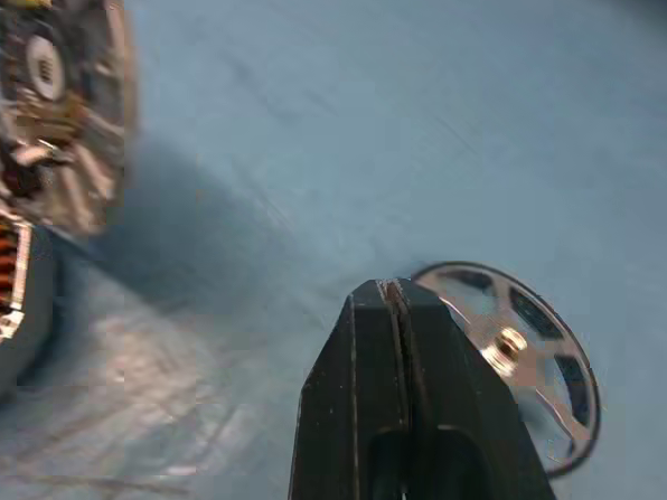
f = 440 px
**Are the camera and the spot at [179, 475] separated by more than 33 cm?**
No

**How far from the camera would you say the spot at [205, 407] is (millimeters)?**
Depth: 169 mm.

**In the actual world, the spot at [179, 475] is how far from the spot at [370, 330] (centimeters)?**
About 12.4 cm apart.

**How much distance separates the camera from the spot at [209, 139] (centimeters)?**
Approximately 21.9 cm.

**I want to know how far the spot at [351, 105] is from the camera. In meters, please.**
Around 0.247 m.

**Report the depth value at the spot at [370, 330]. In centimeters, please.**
It's roughly 7.3 cm from the lens.

